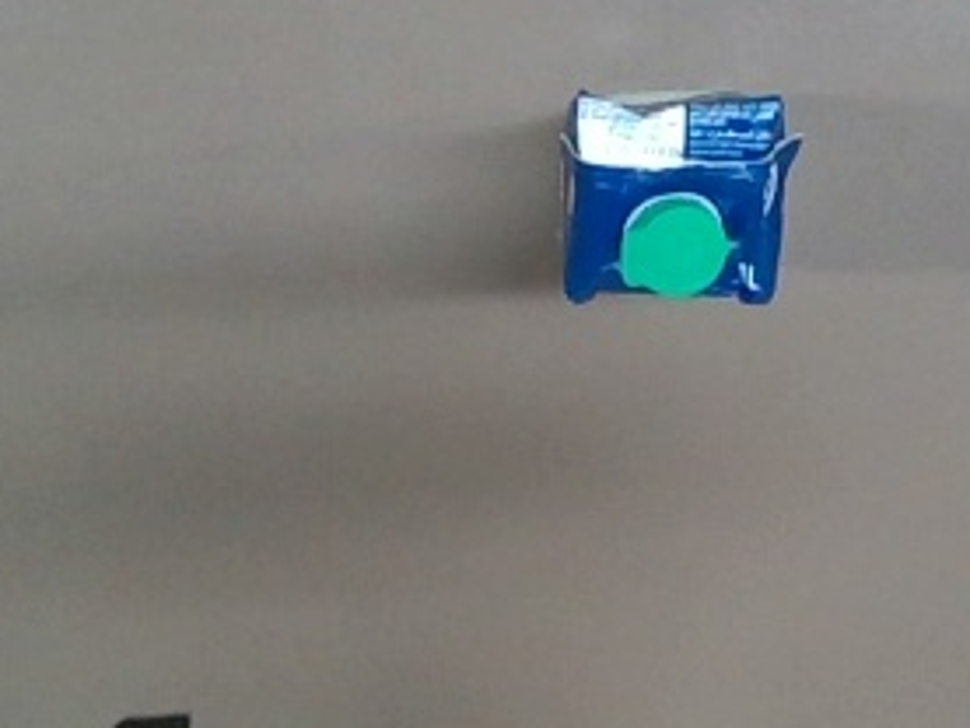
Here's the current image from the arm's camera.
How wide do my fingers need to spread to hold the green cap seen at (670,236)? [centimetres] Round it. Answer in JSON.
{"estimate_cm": 4}
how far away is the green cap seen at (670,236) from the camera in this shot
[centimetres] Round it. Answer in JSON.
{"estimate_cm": 43}
